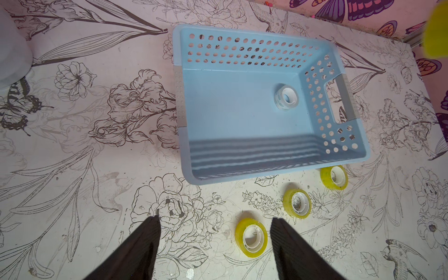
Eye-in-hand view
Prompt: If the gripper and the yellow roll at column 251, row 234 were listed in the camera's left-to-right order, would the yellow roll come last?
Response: yes

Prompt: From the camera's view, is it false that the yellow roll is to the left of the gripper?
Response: yes

